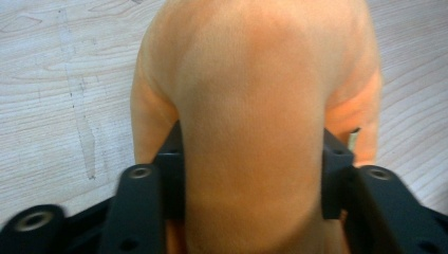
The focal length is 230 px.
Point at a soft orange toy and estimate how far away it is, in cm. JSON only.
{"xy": [257, 69], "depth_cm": 7.1}
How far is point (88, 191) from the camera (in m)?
0.14
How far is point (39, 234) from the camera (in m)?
0.06
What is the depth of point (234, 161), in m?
0.07
